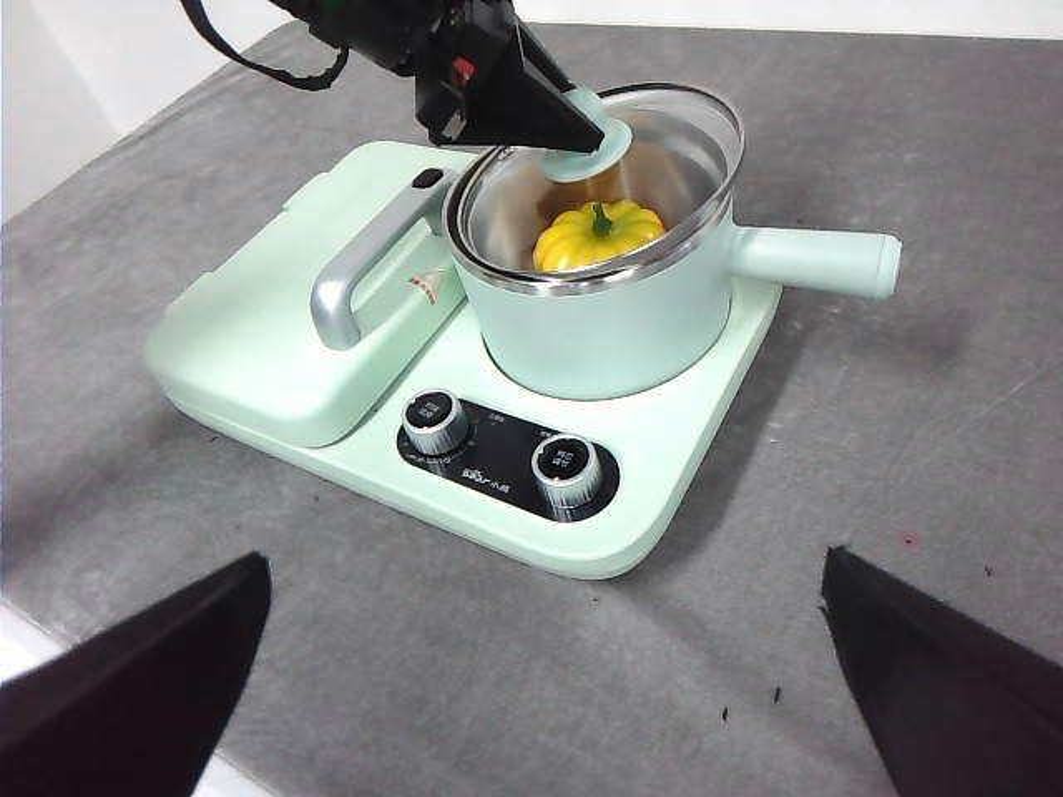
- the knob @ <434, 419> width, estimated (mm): 33
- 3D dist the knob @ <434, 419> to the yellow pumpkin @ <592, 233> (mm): 141
